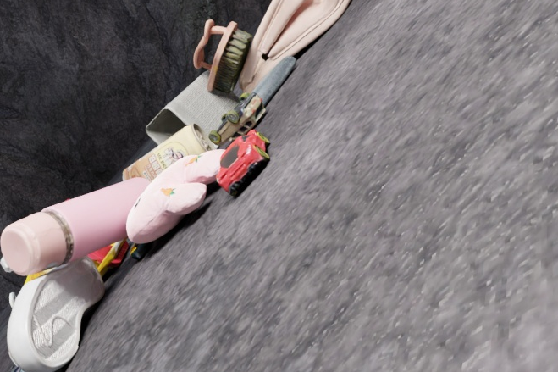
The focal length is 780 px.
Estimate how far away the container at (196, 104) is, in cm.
118.2
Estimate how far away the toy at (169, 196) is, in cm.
83.6
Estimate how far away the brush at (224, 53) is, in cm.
109.3
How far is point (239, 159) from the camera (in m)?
0.701
